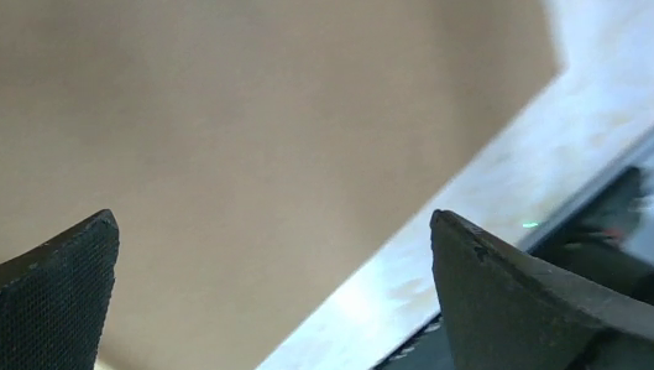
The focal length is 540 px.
I'd like the distance from the camera to the spot at pixel (268, 244). Measure in cm. Digits only. 27.2
Estimate the distance between the camera and the spot at pixel (139, 297). Measure in cm. Digits only. 24.1
Need the closer of the spot at pixel (59, 1) and the spot at pixel (90, 307) to the camera. spot at pixel (90, 307)
Which is the far one, the spot at pixel (372, 224) or the spot at pixel (341, 60)? spot at pixel (372, 224)
I'm wondering how far the spot at pixel (372, 224) is from the spot at pixel (268, 244). Measure in cm. Digits only. 6.8
Estimate the camera's range to the spot at pixel (476, 115). Measure in cm. Digits only. 32.5
Give an estimate of the distance between the spot at pixel (341, 60) and the spot at pixel (59, 1). Measure in cm. Digits only. 12.7
